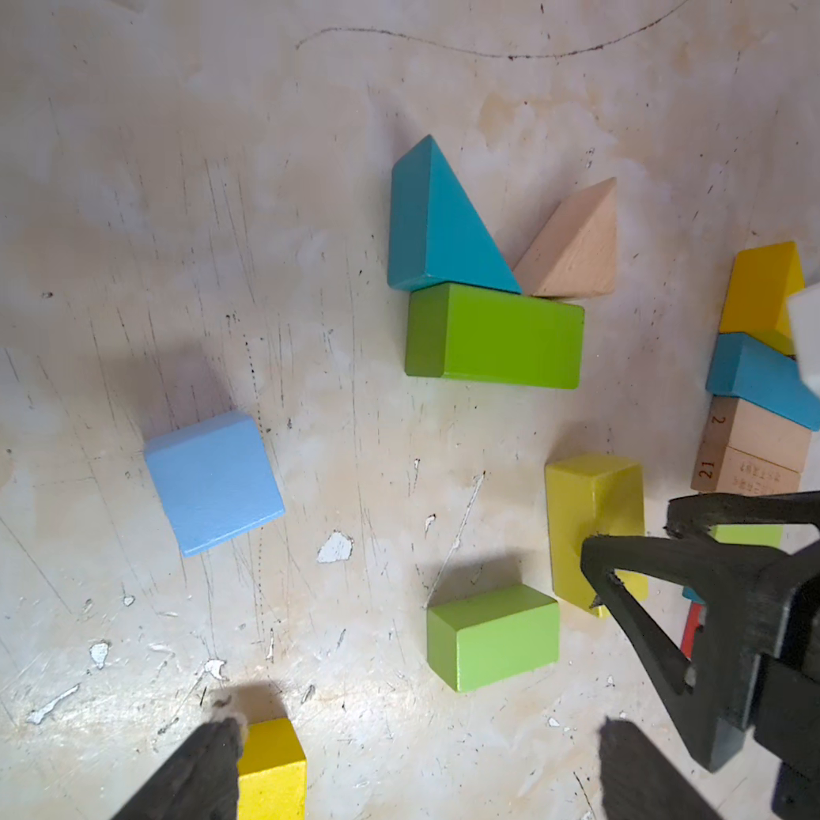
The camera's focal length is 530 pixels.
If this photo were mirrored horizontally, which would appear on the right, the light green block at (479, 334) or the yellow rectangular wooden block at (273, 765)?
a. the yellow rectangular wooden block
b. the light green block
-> a
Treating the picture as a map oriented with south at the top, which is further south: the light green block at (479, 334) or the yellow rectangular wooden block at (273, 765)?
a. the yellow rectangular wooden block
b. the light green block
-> b
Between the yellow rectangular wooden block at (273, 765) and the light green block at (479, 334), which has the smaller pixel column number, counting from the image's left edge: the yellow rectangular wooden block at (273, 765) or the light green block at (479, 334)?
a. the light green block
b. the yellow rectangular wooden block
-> b
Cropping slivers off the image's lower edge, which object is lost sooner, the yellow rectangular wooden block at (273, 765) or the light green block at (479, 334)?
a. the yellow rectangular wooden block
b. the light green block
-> a
